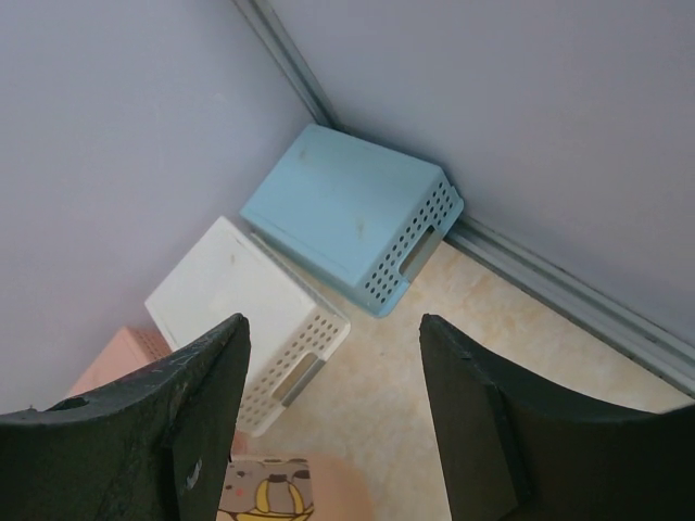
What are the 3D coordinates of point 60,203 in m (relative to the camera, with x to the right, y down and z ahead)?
(-0.374, -0.079, 0.548)

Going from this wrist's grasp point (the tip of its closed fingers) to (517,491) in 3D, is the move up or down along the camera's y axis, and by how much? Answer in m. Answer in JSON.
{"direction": "down", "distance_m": 0.017}

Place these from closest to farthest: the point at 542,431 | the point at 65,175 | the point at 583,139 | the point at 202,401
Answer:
the point at 542,431
the point at 202,401
the point at 583,139
the point at 65,175

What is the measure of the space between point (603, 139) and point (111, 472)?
0.361 metres

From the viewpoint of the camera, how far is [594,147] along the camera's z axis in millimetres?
327

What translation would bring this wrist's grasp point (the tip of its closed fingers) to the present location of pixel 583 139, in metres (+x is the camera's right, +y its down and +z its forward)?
(0.188, -0.117, 0.180)

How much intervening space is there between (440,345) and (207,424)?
0.064 meters

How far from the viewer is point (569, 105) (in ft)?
1.034

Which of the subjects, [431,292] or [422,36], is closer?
[422,36]

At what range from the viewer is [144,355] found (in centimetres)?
61.9

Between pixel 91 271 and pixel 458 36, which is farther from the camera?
pixel 91 271

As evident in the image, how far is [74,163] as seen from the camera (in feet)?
1.755

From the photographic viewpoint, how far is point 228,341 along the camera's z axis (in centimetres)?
11.9

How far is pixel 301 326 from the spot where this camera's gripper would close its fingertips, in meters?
0.388

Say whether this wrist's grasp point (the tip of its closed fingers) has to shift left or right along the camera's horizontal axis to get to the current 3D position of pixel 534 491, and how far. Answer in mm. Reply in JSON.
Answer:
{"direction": "right", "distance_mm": 33}

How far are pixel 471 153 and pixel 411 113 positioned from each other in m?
0.091

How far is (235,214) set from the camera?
0.721 meters

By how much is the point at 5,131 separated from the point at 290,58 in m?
0.365

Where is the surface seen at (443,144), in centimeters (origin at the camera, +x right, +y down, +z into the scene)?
(11.4, -14.1, 50.1)

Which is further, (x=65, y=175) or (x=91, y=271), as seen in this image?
(x=91, y=271)

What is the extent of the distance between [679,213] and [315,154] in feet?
1.531

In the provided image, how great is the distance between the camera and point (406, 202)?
536 mm

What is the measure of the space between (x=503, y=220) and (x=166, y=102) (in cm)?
46.7

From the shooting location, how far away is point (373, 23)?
42.0 centimetres

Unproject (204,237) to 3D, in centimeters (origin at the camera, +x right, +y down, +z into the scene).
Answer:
(-22.7, -4.3, 67.7)

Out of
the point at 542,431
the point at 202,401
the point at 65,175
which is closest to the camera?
the point at 542,431

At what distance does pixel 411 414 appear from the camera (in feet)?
1.647
